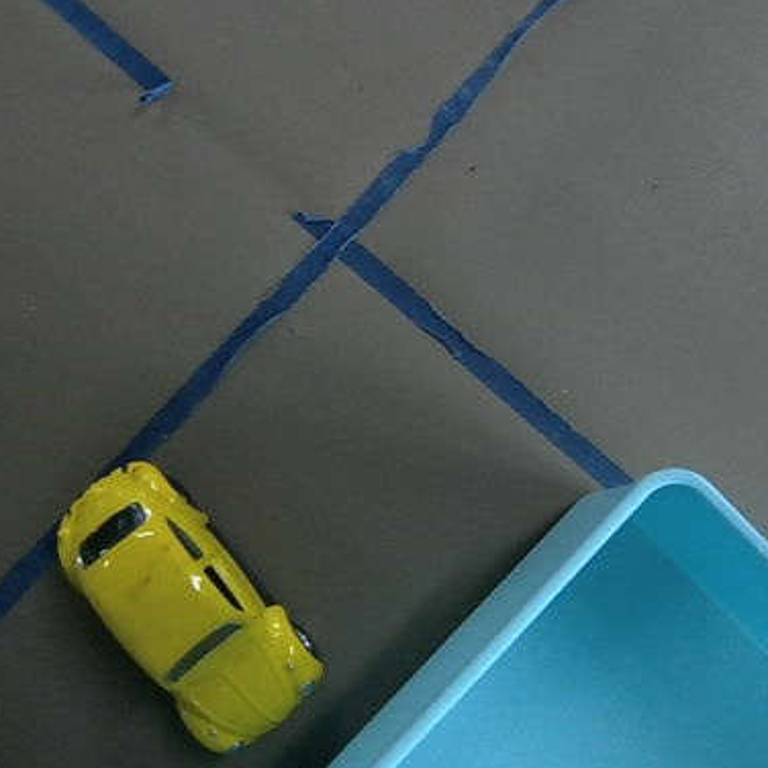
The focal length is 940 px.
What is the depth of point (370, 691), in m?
0.352
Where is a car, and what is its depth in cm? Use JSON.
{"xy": [139, 550], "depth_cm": 31.5}
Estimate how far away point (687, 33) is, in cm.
39.6
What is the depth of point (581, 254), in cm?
38.1
